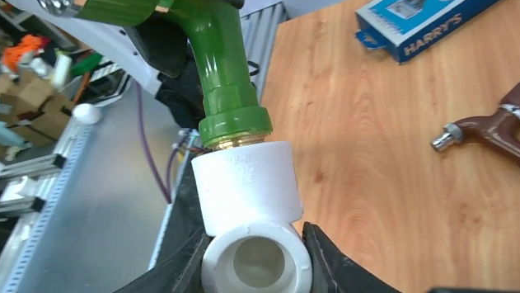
(1) Which side of the photo, top or bottom, should a crop start from so that the white elbow pipe at 250,210 disappears before the brown faucet at 505,128?
Solution: bottom
(2) Were this image turned on its side counterclockwise, would the brown faucet at 505,128 be shown below or above the white elbow pipe at 250,210?
Solution: above
(3) Looking at a see-through print of this image from behind, is the white elbow pipe at 250,210 to the left or right of the brown faucet at 505,128?
Solution: right
